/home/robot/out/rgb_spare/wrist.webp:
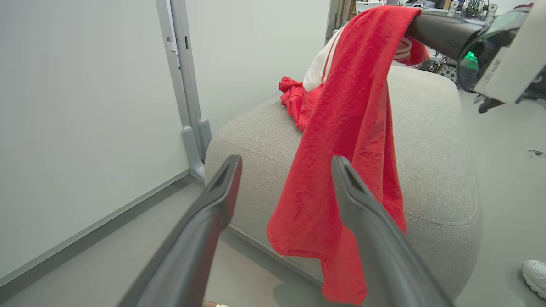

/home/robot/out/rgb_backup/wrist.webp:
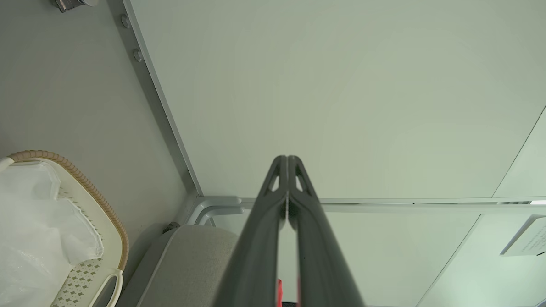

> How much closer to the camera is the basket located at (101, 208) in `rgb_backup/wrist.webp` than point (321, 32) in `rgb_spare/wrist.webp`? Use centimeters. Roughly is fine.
89 centimeters.
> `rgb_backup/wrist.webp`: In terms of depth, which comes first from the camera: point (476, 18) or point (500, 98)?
Point (476, 18).
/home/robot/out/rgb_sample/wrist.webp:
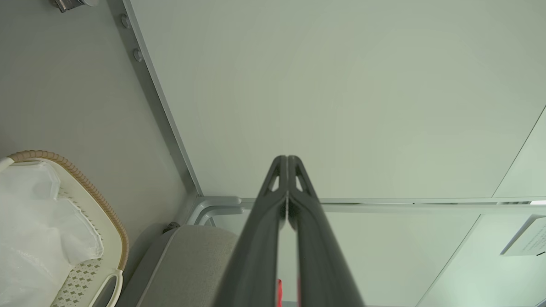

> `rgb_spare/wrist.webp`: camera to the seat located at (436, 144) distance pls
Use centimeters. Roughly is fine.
43 centimeters.
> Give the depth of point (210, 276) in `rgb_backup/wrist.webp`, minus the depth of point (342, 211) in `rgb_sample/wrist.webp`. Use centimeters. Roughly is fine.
-25 centimeters.
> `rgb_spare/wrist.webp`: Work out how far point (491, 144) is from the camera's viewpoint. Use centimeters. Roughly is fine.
114 centimeters.
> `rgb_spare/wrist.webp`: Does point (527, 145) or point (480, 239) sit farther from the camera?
Point (527, 145).
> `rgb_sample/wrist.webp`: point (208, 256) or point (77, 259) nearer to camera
Point (77, 259).
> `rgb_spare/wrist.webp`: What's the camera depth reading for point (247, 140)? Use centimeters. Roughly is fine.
48 centimeters.
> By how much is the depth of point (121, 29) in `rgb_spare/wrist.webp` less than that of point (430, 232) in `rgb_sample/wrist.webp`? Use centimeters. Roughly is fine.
34 centimeters.
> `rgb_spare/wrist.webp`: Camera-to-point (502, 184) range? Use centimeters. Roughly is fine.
84 centimeters.
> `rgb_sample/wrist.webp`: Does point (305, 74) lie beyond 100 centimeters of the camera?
No.
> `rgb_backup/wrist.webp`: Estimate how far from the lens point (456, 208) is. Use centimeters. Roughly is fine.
80 centimeters.
